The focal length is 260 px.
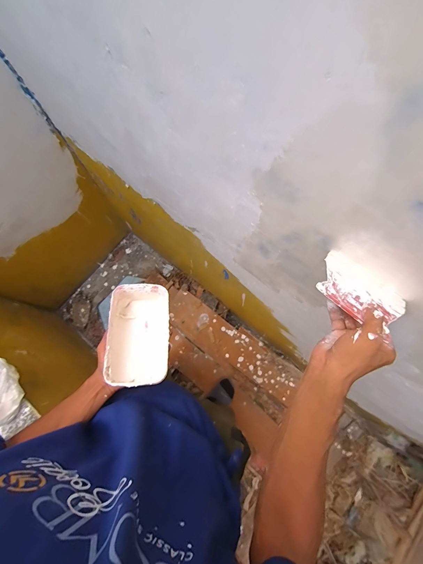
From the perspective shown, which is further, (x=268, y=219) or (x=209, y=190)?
(x=209, y=190)

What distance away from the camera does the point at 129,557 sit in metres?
0.217

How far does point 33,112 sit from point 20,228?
0.416 m

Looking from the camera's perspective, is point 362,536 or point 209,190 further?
point 362,536

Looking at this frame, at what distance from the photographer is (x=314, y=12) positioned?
19.7 centimetres

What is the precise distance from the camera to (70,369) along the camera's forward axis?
3.598ft

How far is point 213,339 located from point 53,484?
1158 mm

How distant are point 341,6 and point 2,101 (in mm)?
928

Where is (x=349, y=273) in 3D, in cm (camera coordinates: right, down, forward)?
(19.7, -1.2, 37.7)

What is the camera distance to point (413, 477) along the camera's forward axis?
1.292 metres

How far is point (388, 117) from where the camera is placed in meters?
0.214

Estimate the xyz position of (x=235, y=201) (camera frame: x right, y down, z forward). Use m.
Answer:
(0.045, -0.148, 0.485)

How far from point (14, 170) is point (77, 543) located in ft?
3.374

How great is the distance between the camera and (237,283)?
3.577 ft

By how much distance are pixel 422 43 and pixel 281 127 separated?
5.65 inches

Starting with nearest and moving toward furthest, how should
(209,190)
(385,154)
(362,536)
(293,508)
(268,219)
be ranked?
(385,154)
(293,508)
(268,219)
(209,190)
(362,536)

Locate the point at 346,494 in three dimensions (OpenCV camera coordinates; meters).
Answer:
(0.627, 0.984, 1.221)

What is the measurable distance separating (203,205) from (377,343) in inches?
17.13

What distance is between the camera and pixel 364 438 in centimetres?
129.3

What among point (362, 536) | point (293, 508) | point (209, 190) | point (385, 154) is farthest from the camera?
point (362, 536)

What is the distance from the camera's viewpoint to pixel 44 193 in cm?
100.3

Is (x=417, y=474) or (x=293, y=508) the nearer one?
(x=293, y=508)

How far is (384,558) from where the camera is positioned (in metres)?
1.194
